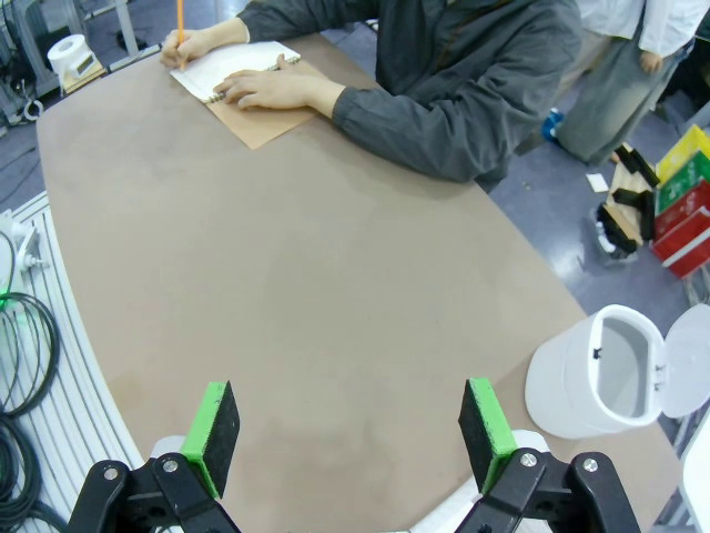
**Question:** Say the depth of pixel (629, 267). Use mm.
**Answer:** 1727 mm

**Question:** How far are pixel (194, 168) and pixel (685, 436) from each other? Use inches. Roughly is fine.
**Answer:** 87 in

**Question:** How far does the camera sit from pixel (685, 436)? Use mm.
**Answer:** 1360 mm

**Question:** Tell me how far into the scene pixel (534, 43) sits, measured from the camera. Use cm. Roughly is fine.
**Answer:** 47 cm

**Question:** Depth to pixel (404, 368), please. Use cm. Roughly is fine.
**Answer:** 47 cm

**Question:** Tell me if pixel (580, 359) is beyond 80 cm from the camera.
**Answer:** no

